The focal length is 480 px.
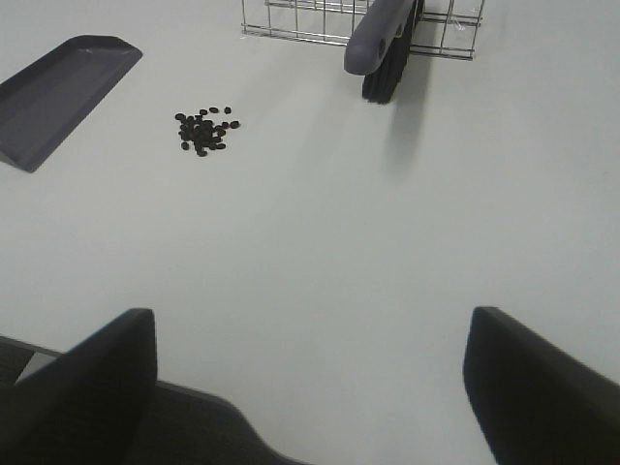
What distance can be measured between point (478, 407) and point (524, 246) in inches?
12.95

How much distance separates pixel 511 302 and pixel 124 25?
0.597 m

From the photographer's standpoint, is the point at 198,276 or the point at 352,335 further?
the point at 198,276

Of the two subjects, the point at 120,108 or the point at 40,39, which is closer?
the point at 120,108

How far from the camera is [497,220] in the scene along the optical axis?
42.8 cm

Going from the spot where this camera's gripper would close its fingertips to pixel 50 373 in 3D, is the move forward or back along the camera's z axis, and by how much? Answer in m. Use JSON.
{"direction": "back", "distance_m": 0.035}

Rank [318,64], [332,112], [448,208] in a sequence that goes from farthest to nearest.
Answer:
[318,64], [332,112], [448,208]

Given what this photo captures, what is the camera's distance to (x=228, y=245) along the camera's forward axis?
0.424m

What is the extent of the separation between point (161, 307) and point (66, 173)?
0.648 ft

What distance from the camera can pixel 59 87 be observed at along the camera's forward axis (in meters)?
0.579

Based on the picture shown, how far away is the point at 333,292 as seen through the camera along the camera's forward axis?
0.391 meters

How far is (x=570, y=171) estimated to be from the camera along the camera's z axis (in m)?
0.460

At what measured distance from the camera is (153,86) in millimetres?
575

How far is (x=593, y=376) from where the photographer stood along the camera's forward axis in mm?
86

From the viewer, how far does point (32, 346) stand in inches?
14.59

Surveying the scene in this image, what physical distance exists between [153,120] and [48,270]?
0.655 feet

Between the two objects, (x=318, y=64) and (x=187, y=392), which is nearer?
(x=187, y=392)

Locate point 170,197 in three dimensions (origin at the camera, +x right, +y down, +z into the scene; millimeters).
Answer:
(-134, -18, 463)

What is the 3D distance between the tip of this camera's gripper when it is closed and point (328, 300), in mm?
268

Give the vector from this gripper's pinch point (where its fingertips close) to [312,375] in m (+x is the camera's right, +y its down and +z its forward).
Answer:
(0.001, 0.083, 0.229)

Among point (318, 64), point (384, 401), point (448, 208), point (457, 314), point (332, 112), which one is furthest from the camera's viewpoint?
point (318, 64)

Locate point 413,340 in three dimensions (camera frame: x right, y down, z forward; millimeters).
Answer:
(77, 93, 362)

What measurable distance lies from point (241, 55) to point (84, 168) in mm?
239

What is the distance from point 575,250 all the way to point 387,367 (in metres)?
0.191

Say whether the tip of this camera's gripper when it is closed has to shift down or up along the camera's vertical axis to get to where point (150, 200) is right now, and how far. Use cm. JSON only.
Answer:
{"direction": "up", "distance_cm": 4.6}

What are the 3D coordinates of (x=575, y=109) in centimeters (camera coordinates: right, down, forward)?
(28.0, -11.2, 51.6)

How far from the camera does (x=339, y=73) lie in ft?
1.905
